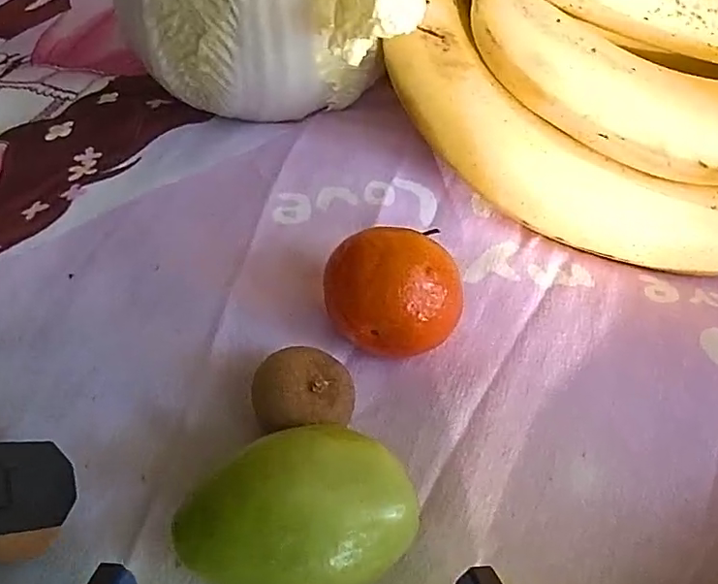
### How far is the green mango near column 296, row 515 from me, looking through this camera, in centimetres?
11.0

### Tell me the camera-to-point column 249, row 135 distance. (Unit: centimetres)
23.2

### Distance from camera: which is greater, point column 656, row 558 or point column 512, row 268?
point column 512, row 268

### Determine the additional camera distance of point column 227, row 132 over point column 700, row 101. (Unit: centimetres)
6.4

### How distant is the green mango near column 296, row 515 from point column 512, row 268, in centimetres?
11.6

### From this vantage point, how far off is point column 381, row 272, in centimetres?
15.1

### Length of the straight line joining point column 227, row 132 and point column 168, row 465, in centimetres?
14.3

